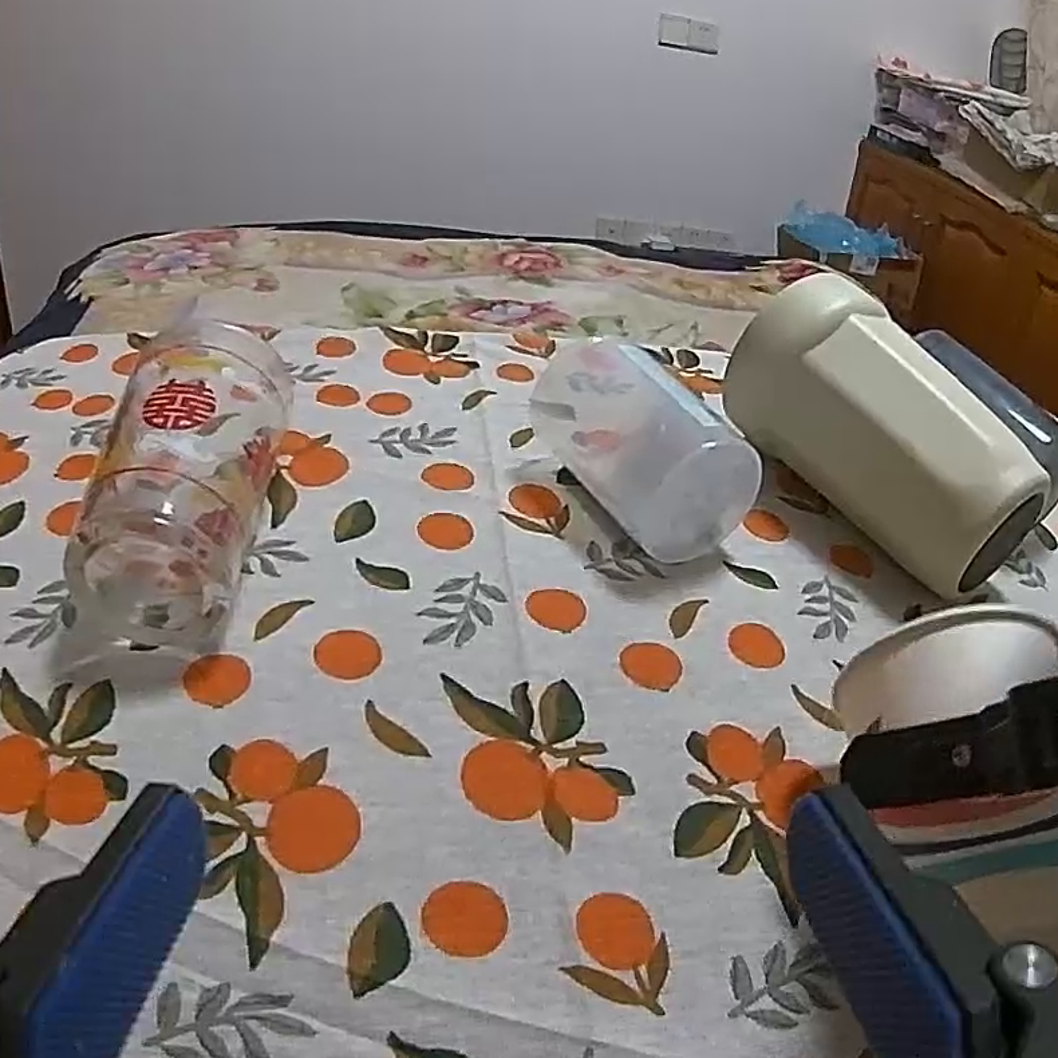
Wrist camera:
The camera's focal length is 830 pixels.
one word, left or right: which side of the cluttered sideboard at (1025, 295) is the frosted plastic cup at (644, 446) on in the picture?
left
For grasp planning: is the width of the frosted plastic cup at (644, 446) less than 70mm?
yes
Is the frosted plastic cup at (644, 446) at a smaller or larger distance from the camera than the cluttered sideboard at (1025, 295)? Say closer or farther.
closer
